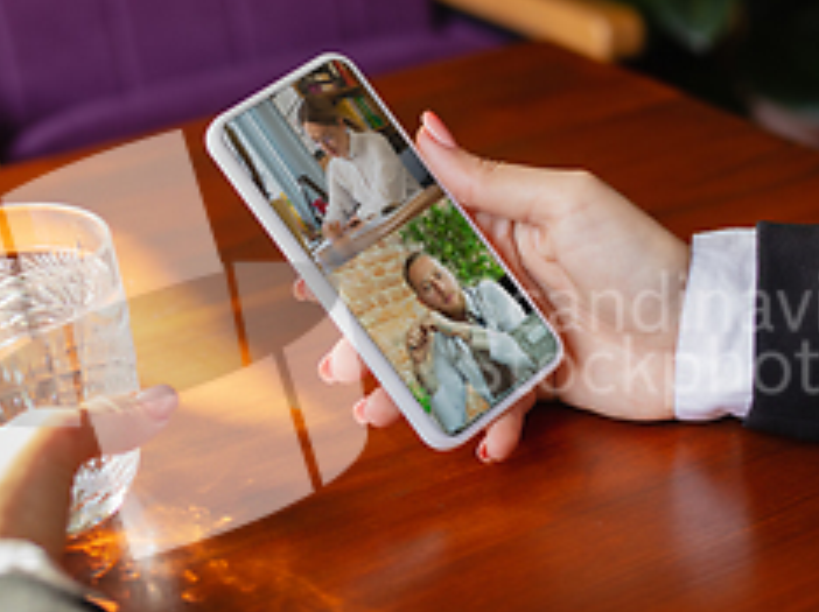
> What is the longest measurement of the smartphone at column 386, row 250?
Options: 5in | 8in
5in
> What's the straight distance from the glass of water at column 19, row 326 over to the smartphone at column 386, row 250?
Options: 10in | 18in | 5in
5in
